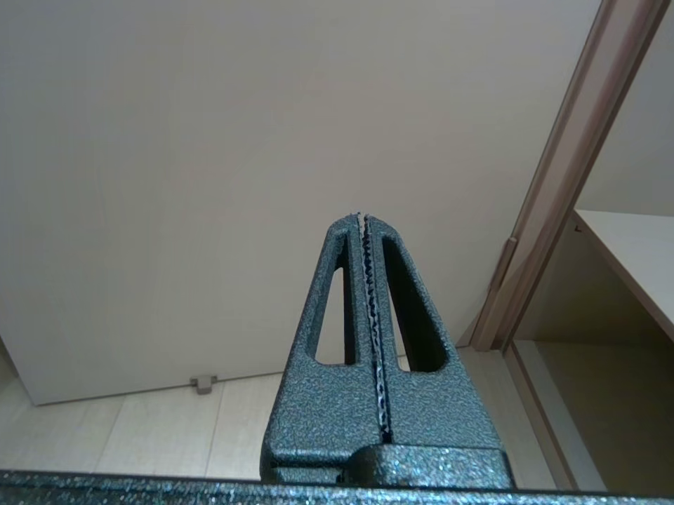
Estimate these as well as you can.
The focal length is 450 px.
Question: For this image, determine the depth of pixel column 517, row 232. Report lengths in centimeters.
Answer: Approximately 83.0 cm.

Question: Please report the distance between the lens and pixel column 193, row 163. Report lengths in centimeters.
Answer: It's roughly 63.1 cm from the lens.

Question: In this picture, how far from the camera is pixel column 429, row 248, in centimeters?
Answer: It's 82.0 cm away.

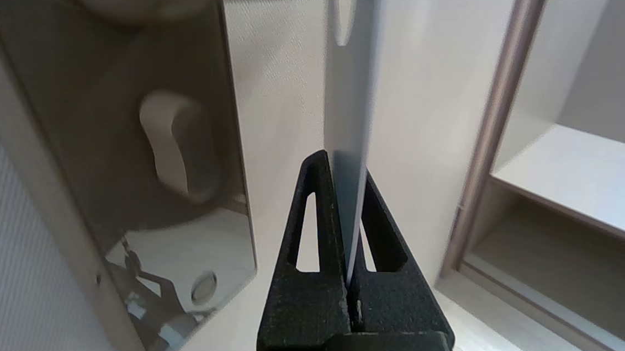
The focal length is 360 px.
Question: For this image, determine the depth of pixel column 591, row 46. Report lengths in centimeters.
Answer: Approximately 108.2 cm.

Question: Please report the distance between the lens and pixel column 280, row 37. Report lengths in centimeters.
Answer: It's roughly 20.2 cm from the lens.

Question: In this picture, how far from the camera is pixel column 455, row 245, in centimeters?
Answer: It's 111.8 cm away.

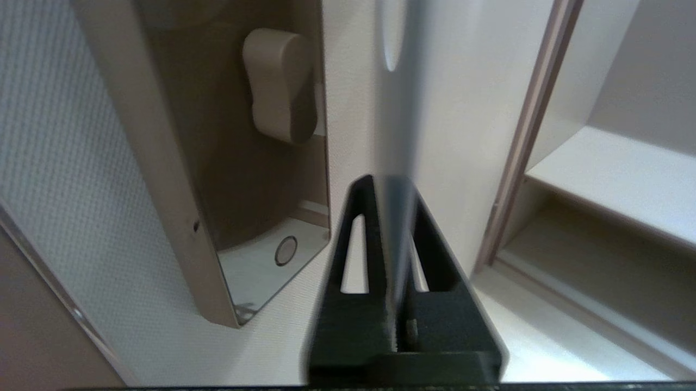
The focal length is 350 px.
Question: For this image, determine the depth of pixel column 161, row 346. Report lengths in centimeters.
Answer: Approximately 17.7 cm.

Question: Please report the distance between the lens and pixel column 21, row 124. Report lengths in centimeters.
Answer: It's roughly 10.2 cm from the lens.

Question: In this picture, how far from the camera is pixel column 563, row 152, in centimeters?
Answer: It's 107.8 cm away.

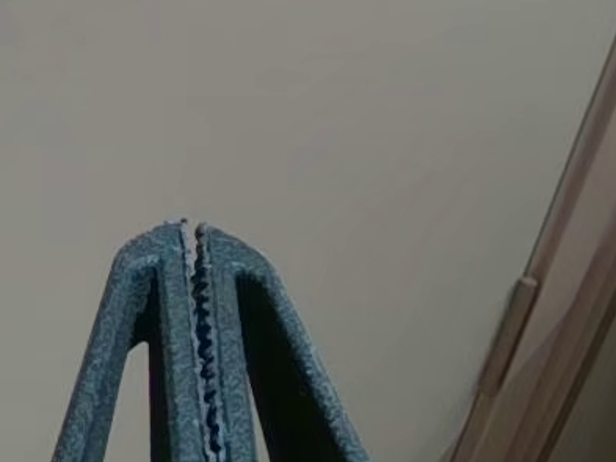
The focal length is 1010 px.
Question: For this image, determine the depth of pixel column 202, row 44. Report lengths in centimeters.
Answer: Approximately 66.6 cm.

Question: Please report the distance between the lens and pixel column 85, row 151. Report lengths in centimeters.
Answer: It's roughly 67.9 cm from the lens.

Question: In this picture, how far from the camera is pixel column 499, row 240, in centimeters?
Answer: It's 85.0 cm away.

